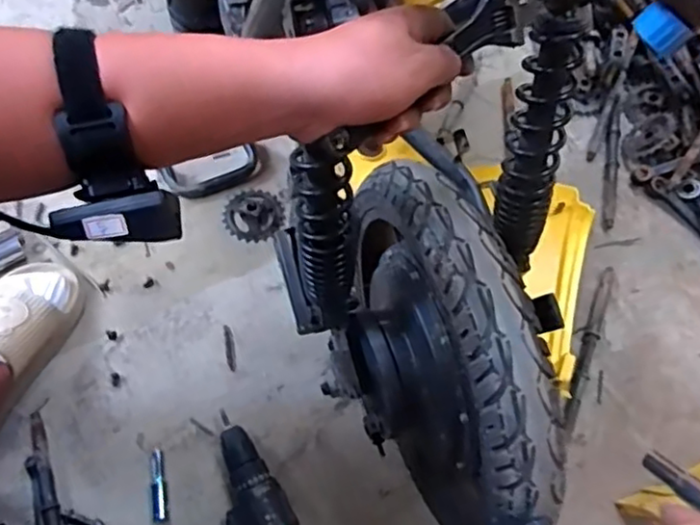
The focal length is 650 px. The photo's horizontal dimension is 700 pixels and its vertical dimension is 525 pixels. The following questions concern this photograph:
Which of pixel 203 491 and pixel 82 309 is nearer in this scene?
pixel 203 491

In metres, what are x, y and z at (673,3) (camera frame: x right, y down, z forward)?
(0.182, -0.146, 0.371)

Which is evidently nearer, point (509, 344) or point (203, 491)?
point (509, 344)

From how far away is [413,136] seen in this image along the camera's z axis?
2.391 feet

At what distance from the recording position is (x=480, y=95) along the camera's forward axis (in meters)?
1.103

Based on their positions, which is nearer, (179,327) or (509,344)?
(509,344)

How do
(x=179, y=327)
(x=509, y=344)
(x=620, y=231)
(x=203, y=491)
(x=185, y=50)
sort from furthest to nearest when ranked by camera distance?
1. (x=620, y=231)
2. (x=179, y=327)
3. (x=203, y=491)
4. (x=509, y=344)
5. (x=185, y=50)

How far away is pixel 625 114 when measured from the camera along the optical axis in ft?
3.641

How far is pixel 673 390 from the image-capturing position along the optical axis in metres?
0.880

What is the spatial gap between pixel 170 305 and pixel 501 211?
1.572 ft

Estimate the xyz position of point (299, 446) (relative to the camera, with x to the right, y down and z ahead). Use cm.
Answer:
(-6.2, 22.9, 79.9)

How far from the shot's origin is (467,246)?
1.612 ft

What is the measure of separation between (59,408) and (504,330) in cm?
59.8

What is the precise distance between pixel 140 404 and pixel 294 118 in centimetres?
56.0

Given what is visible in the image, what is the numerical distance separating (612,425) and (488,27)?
1.995 feet

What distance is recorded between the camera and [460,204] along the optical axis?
1.700 feet

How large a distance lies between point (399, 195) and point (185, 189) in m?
0.491

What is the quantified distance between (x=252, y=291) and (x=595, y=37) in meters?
0.736

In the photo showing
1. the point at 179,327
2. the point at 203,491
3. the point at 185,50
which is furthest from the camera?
the point at 179,327

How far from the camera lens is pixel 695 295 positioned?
0.952 m

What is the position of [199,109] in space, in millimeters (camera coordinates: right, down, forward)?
(-82, -84, 353)

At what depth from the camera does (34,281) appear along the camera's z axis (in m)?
0.822

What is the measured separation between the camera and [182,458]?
785mm
